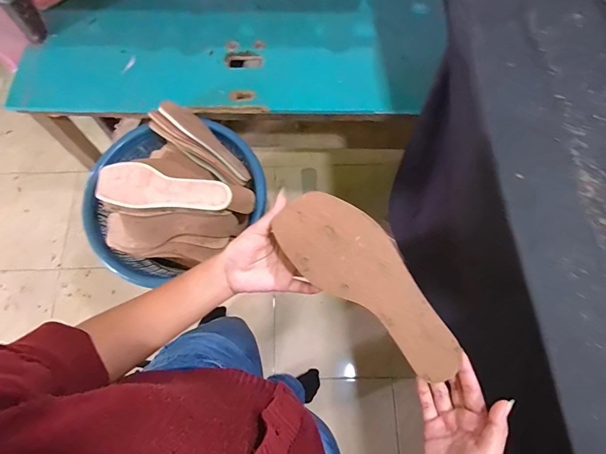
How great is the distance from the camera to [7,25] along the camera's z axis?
99.0cm

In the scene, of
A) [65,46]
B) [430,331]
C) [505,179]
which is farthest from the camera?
[65,46]

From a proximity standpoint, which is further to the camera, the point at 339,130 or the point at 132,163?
the point at 339,130

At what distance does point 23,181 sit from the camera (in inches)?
57.91

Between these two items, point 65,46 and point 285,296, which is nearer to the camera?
point 65,46

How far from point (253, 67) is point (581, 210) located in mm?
753

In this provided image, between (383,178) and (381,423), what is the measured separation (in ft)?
2.90

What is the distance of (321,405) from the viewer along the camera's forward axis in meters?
1.20

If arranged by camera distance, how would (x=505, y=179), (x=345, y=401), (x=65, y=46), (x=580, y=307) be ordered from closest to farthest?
1. (x=580, y=307)
2. (x=505, y=179)
3. (x=65, y=46)
4. (x=345, y=401)

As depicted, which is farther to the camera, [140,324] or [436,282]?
[436,282]

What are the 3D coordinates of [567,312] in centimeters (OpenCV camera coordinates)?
(30.4, 9.8, 40.5)

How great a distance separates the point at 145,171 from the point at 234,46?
1.370ft

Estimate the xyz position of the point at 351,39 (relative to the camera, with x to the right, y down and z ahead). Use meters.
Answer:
(0.123, -0.476, 0.895)

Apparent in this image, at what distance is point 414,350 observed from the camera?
0.35 metres

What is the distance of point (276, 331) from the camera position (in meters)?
1.28

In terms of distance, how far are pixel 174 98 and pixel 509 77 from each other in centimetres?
73.7

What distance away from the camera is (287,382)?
1122 mm

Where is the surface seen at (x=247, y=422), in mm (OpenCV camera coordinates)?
(-47, 164, 296)

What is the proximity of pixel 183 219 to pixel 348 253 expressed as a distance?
44.7 cm

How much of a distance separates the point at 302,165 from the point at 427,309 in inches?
45.66

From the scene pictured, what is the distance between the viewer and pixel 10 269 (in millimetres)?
1357

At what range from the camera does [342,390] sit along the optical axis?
1.22 meters

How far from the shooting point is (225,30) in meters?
0.93
